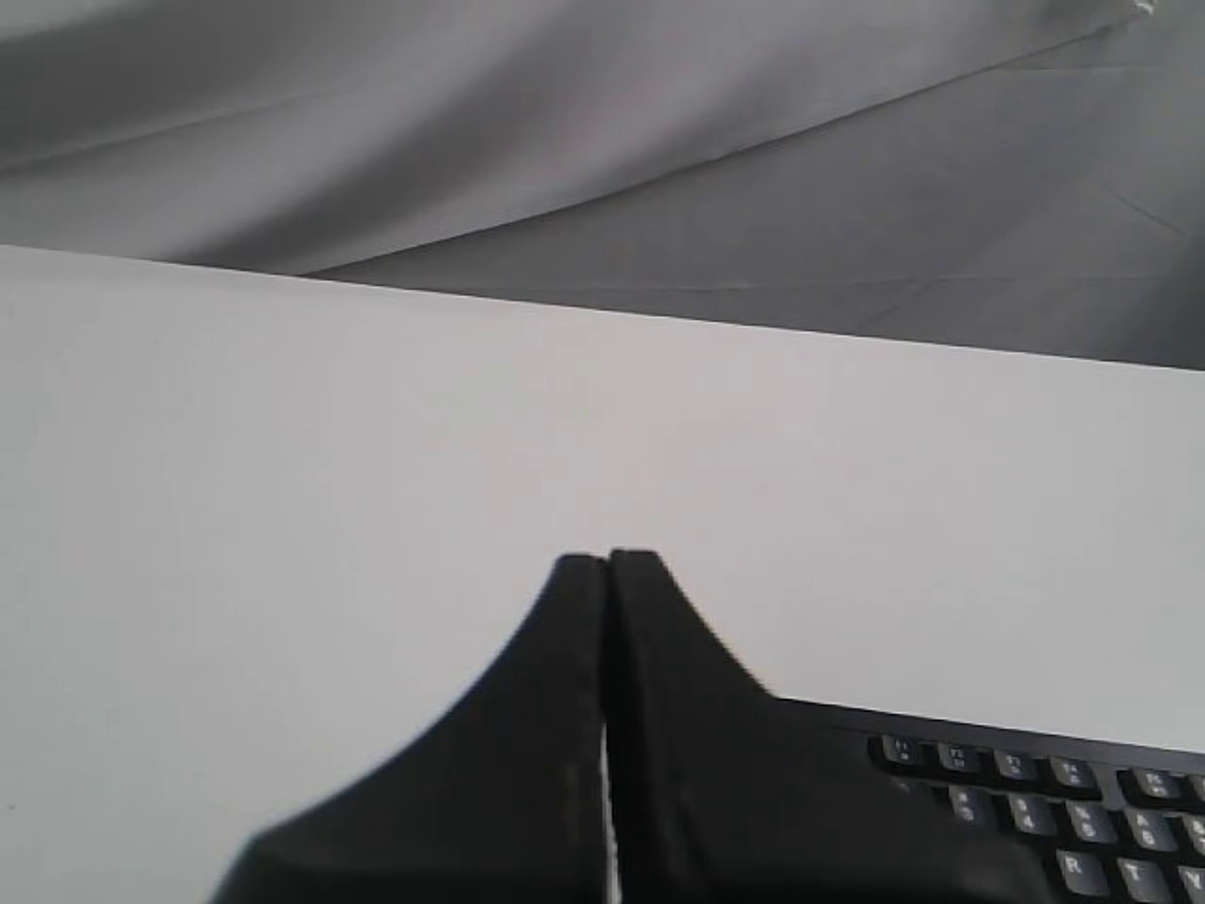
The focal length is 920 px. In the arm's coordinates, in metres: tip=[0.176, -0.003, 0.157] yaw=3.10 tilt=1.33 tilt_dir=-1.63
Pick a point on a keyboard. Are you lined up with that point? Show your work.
Keyboard: at (1111, 814)
Where the gripper would land if it went straight down: below the image
Gap right in the image ≈ 0.175 m
Gap up in the image ≈ 0.093 m
Image right, in the arm's axes = (cos(yaw), sin(yaw)) = (cos(3.10), sin(3.10)) = (-0.999, 0.042)
Image up, in the arm's axes = (-sin(yaw), cos(yaw)) = (-0.042, -0.999)
Move = gap right * image right + gap up * image up = 0.175 * (-0.999, 0.042) + 0.093 * (-0.042, -0.999) = (-0.179, -0.086) m
New position = tip + move = (0.176, -0.003) + (-0.179, -0.086) = (-0.003, -0.089) m
Distance to move = sqrt((-0.179)^2 + (-0.086)^2) = 0.199 m
Lined up (within 0.02 m)? 0.199 >= 0.02, so no
